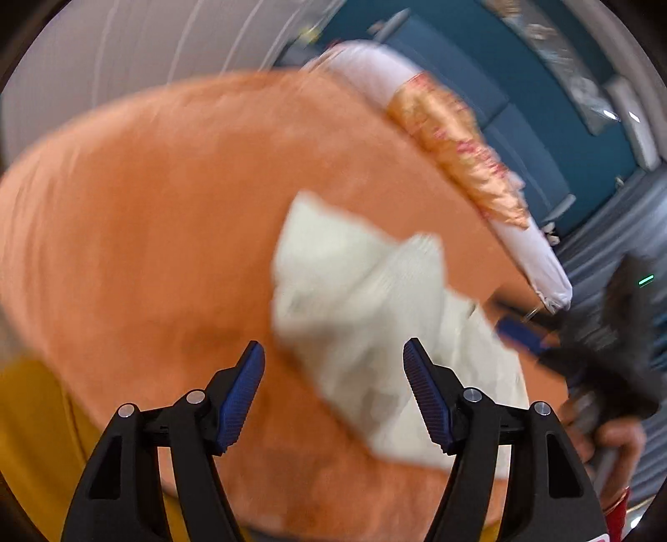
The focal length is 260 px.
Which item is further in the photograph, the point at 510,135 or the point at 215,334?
the point at 510,135

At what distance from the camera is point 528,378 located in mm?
480

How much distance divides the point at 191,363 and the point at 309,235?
168 mm

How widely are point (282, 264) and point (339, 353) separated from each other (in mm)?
93

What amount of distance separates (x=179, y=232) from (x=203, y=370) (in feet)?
0.40

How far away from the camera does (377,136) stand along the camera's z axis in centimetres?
63.9

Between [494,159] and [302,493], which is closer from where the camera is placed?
[302,493]

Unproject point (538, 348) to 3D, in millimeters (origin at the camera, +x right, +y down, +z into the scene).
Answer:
(132, 44, 124)

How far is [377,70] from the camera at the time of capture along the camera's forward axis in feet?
2.31

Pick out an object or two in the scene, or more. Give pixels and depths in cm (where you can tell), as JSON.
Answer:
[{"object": "orange bedcover", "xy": [145, 217], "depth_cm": 18.3}, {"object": "blue headboard", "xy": [521, 95]}, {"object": "small cream knit garment", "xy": [367, 309]}, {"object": "gold-orange cover", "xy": [458, 158], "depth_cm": 79.1}]

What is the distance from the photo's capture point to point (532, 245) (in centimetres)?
83.7

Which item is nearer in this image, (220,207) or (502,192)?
(220,207)

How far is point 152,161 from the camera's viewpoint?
209 mm

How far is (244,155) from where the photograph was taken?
296 mm

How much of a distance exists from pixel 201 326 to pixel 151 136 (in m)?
0.25

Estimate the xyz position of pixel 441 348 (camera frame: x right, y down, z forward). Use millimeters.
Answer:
(140, 89, 308)

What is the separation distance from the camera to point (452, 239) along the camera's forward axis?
55.4cm

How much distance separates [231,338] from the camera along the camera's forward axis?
0.18m
